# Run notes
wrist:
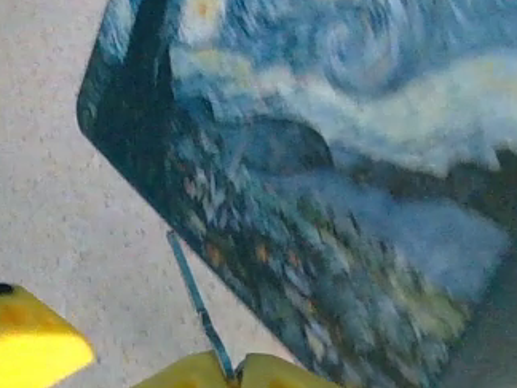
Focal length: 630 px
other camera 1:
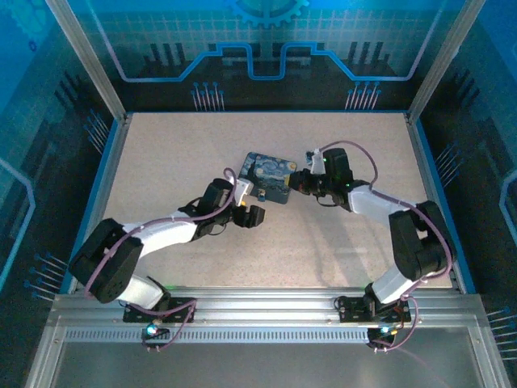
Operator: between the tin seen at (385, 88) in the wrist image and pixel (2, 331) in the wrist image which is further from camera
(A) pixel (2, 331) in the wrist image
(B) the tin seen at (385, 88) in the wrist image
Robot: A
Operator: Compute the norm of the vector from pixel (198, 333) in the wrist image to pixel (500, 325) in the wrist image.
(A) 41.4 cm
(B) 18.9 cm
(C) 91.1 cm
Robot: B
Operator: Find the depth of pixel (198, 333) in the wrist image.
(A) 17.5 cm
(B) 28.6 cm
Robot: B
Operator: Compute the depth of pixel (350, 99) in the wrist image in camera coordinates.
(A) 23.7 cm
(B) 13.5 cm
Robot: B
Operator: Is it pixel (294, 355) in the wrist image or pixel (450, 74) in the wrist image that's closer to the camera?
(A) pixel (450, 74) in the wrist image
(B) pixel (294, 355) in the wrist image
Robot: A
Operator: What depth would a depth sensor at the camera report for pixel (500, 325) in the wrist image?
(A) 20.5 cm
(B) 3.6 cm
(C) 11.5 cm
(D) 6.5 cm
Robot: C
